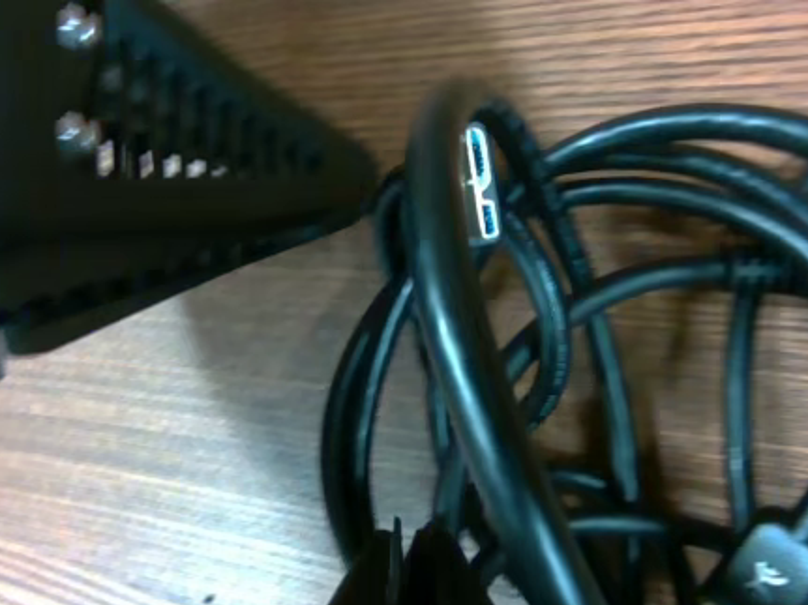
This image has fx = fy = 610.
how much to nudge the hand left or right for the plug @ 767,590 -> Just about 2.6 inches to the right.
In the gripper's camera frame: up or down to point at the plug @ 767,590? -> Down, toward the plug @ 767,590.
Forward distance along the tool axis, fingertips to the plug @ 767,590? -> 0.4 inches or so.
